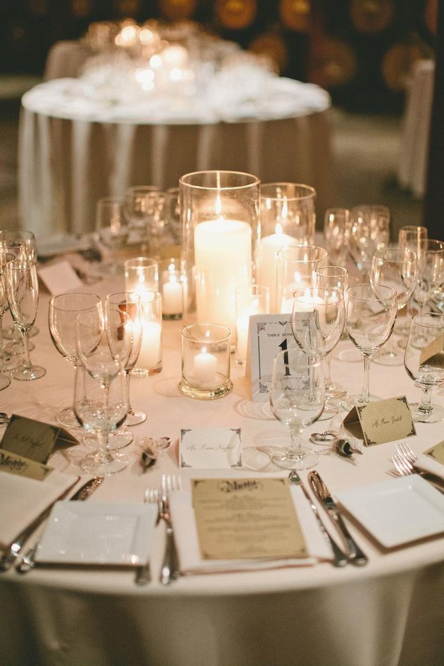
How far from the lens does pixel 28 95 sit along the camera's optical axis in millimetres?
4395

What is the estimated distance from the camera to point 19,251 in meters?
1.98

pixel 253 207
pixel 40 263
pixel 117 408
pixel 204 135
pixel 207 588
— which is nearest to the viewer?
pixel 207 588

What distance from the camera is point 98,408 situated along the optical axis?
1.29 metres

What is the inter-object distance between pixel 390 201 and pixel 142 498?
5.59 m

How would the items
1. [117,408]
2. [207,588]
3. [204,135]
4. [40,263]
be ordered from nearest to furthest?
[207,588] < [117,408] < [40,263] < [204,135]

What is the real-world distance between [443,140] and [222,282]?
2.02 meters

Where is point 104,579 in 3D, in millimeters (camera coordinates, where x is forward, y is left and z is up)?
(1036, 168, -351)

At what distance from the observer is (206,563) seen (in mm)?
1059

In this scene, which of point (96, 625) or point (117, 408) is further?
point (117, 408)

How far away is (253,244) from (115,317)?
1.61 feet

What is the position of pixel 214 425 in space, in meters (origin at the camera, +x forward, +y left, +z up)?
(1.49, 0.02, -0.19)

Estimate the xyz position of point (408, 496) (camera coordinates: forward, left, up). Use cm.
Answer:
(123, -31, -28)

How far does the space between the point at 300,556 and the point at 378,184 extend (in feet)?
20.3

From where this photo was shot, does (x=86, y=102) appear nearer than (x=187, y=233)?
No

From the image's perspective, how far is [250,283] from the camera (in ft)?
6.08

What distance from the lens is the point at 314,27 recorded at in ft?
25.6

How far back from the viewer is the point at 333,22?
358 inches

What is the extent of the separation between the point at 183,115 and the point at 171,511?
324 centimetres

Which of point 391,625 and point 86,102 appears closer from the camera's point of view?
point 391,625

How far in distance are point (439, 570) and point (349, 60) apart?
29.3 feet

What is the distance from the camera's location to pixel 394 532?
113 cm

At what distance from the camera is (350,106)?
9812mm
